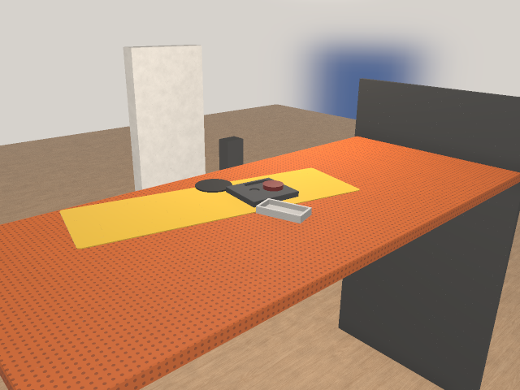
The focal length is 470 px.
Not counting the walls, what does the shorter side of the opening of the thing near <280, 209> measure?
1.9 in.
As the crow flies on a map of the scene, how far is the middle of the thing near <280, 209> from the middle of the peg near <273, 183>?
5.3 in.
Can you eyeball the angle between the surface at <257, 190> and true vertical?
85 degrees.
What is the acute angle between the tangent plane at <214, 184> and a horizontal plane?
0 degrees.
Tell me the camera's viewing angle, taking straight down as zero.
69 degrees.
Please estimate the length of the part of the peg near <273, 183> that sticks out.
0.4 in.
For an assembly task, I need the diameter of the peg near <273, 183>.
2.0 in.
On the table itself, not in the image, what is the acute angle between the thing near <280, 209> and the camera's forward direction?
60 degrees.
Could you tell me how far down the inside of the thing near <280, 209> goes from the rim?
0.5 in.
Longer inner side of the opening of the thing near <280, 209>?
3.9 in.
